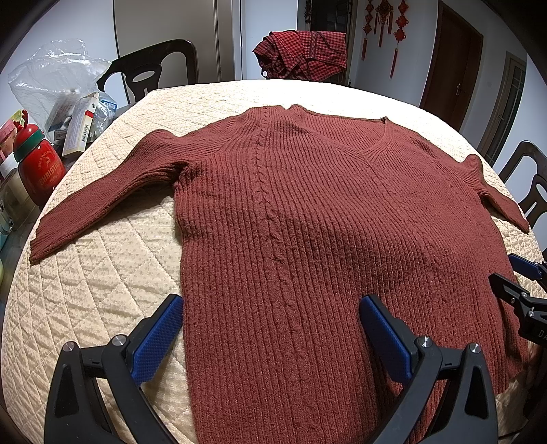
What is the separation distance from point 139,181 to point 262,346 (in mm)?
151

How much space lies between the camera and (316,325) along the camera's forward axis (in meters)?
0.100

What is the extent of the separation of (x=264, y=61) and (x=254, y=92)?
676 mm

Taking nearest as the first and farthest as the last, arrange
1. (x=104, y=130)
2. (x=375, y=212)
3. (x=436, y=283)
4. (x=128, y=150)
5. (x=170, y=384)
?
1. (x=170, y=384)
2. (x=436, y=283)
3. (x=375, y=212)
4. (x=128, y=150)
5. (x=104, y=130)

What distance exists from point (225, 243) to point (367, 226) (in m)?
0.091

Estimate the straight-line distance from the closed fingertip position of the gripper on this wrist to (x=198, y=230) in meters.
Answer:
0.061

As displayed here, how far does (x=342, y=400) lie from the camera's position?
0.248 feet

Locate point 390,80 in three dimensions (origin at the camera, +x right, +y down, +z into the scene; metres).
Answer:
(1.359, -1.754, 1.617)

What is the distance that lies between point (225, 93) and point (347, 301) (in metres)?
0.435

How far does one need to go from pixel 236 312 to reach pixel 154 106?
45.4cm

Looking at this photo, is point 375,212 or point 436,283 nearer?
point 436,283

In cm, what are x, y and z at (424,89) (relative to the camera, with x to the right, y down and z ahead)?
(151.9, -144.5, 129.1)

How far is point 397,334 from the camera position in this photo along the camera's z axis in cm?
7.2

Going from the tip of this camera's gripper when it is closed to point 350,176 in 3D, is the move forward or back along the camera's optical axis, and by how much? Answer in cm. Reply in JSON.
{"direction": "forward", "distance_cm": 4.4}

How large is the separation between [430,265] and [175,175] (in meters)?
0.207

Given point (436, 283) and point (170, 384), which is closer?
point (170, 384)

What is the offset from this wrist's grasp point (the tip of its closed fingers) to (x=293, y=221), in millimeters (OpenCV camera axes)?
(14, -44, 1)

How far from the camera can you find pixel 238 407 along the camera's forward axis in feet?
0.245

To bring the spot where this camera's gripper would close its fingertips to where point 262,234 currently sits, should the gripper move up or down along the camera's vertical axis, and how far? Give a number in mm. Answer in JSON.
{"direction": "up", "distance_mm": 36}

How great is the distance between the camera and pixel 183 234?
0.135 metres

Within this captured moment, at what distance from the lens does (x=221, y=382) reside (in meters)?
0.083

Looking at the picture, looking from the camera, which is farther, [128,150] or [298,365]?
[128,150]

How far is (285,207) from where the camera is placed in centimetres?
13.8

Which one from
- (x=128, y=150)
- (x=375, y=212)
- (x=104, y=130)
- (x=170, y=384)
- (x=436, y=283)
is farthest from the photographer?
(x=104, y=130)

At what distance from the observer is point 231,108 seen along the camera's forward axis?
296 millimetres

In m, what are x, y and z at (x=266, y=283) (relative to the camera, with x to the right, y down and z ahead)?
(-0.003, 0.026, 0.112)

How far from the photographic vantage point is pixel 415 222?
0.443 ft
